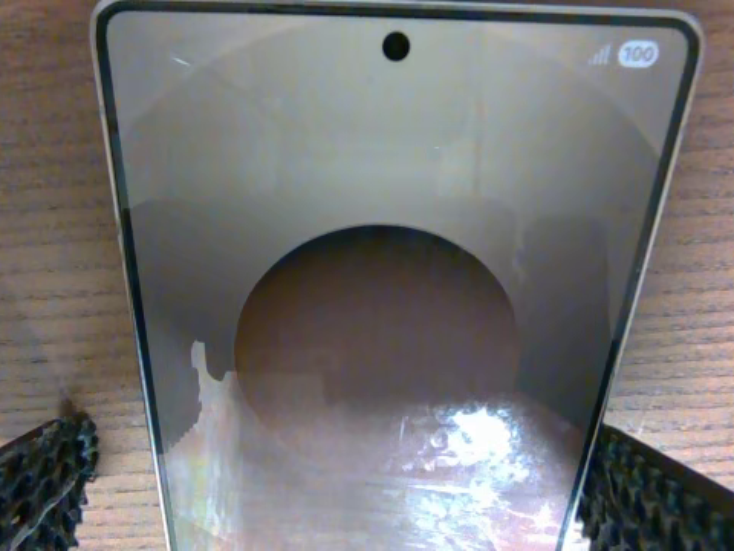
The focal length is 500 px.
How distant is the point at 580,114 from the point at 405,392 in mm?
51

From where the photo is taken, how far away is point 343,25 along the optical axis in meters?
0.064

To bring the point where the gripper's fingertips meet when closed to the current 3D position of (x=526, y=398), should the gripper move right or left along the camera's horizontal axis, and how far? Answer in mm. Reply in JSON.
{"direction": "right", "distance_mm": 33}

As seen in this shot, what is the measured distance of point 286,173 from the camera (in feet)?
0.233

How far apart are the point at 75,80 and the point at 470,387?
7.9 cm

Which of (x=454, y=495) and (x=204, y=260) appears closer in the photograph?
(x=204, y=260)

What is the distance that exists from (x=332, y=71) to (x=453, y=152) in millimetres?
20

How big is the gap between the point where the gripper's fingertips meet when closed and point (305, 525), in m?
0.017

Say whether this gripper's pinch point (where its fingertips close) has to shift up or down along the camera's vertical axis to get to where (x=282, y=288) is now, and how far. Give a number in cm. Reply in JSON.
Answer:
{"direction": "up", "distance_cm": 3.2}

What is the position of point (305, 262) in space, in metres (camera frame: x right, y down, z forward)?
(-0.010, -0.002, 0.077)

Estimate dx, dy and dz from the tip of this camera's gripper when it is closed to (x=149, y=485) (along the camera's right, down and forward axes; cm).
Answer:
(-3.9, 0.9, 0.3)

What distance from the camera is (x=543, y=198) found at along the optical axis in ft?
0.245

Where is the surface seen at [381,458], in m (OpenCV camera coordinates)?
(0.003, 0.034, 0.092)

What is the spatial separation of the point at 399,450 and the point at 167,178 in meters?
0.061

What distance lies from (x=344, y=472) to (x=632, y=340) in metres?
0.058

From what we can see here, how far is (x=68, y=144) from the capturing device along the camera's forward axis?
0.073 meters

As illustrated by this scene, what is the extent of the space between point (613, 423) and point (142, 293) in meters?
0.090

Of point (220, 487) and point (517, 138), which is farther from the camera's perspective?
point (220, 487)

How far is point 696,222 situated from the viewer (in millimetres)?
83

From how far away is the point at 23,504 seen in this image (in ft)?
0.243

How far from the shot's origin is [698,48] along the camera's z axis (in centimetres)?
7.1

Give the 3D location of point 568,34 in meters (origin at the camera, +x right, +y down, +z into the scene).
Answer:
(0.027, -0.032, 0.067)

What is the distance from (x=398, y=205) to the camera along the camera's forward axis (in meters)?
0.074

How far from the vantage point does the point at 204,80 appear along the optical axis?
2.56 inches

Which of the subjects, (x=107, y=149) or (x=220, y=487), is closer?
(x=107, y=149)
